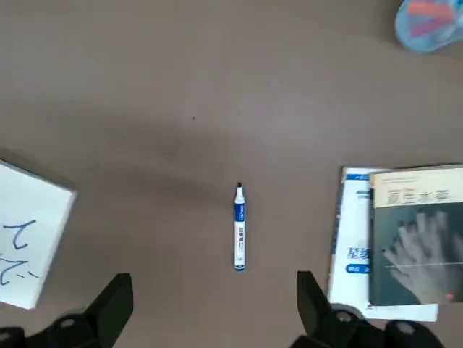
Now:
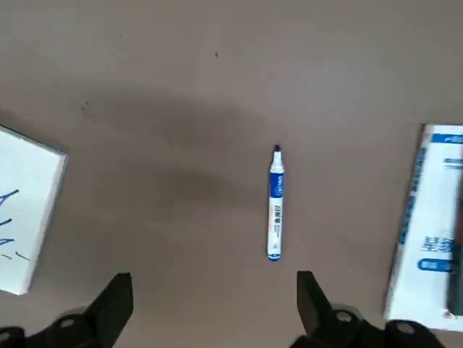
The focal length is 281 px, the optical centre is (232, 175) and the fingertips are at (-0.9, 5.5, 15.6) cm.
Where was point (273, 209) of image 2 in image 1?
[238, 230]
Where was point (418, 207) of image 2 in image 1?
[342, 226]
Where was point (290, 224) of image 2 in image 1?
[251, 241]
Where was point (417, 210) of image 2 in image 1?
[341, 228]
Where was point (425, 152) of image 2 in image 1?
[343, 186]
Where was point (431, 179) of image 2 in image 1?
[349, 205]
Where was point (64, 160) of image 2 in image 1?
[74, 195]
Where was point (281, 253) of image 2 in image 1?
[245, 264]
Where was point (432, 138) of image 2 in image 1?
[347, 176]
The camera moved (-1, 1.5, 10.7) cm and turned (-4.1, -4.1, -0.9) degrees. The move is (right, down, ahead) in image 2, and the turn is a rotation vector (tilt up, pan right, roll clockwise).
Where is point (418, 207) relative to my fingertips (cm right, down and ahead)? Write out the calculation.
In image 1: (342, 226)
Lens distortion: small
Without the rotation = (342, 226) rotated by (4.1, 4.1, 0.9) degrees = (364, 209)
Disparity in x = 364 - 418 = -54 px
Pixels from centre = 364 - 232 = 132 px
Depth = (focal length * move right - pixels from centre * move ahead) / disparity = (281 * (-1) - 132 * 10.7) / (-54) = (-281 - 1412.4) / (-54) = -1693.4 / (-54) = 31.4 cm
Right of the camera ≈ 21.1 cm
Down from the camera ≈ 3.6 cm
From the fingertips = (right, down, depth) - fingertips = (21.1, 3.6, 31.4) - (-0.9, 5.5, 15.6) = (22.0, -1.9, 15.8) cm
Between the fingers? no
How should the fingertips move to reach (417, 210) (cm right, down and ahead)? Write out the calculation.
In image 1: (341, 228)
Lens distortion: small
Without the rotation = (341, 228) rotated by (4.1, 4.1, 0.9) degrees = (363, 211)
Disparity in x = 363 - 417 = -54 px
Pixels from centre = 363 - 232 = 131 px
Depth = (focal length * move right - pixels from centre * move ahead) / disparity = (281 * (-1) - 131 * 10.7) / (-54) = (-281 - 1401.7) / (-54) = -1682.7 / (-54) = 31.2 cm
Right of the camera ≈ 20.8 cm
Down from the camera ≈ 4.0 cm
From the fingertips = (right, down, depth) - fingertips = (20.8, 4.0, 31.2) - (-0.9, 5.5, 15.6) = (21.7, -1.5, 15.6) cm
Between the fingers? no
